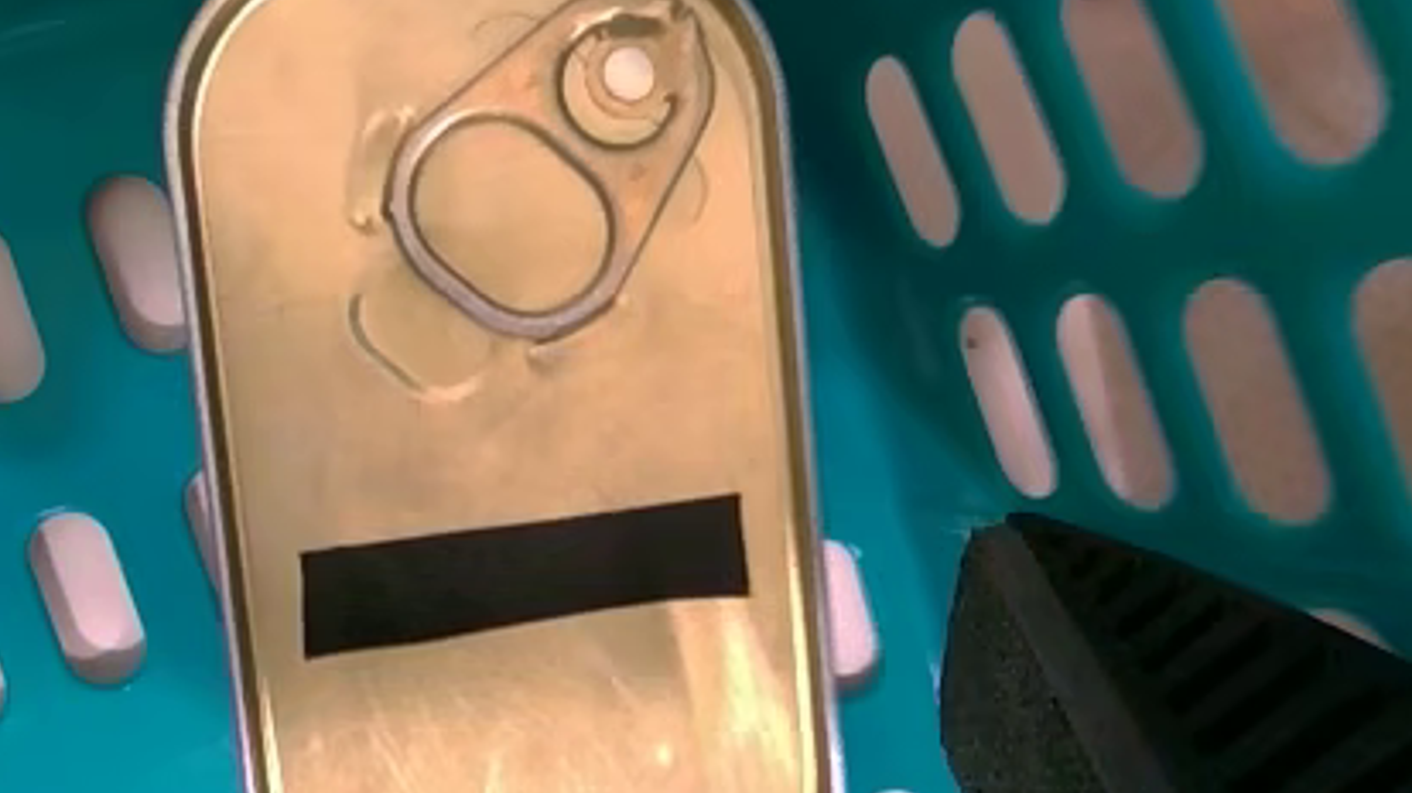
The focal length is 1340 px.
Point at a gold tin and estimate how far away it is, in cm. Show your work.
Location: (476, 152)
Edges: (214, 496), (805, 431)
Size in pixels = √((805 - 214)² + (496 - 431)²) = 595 px
True size ≈ 5.7 cm
Depth = focal length · true size / size in pixels = 1340 · 5.7 / 595 = 12.8 cm
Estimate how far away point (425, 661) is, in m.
0.126
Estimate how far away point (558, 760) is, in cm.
12.8
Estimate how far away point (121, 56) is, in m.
0.158
